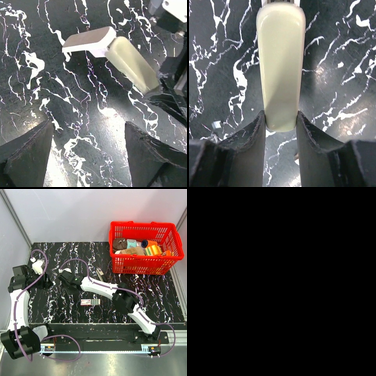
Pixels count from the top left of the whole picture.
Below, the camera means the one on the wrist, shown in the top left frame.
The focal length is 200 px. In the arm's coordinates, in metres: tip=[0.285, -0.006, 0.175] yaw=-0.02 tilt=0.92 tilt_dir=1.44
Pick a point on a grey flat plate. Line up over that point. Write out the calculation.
Grey flat plate: at (88, 41)
Going straight down, the gripper lands at: (73, 117)
Error right in the image ≈ 0.012 m
Error up in the image ≈ 0.095 m
Image right, in the arm's axes = (cos(yaw), sin(yaw)) = (cos(-0.02), sin(-0.02)) = (1.000, -0.020)
Image up, in the arm's axes = (-sin(yaw), cos(yaw)) = (0.020, 1.000)
Move = error right * image right + error up * image up = 0.012 * (1.000, -0.020) + 0.095 * (0.020, 1.000) = (0.014, 0.095) m
Goal = tip + move = (0.285, -0.006) + (0.014, 0.095) = (0.299, 0.089) m
Length of the move = sqrt(0.014^2 + 0.095^2) = 0.096 m
Already lined up (within 0.02 m)? 0.096 >= 0.02, so no
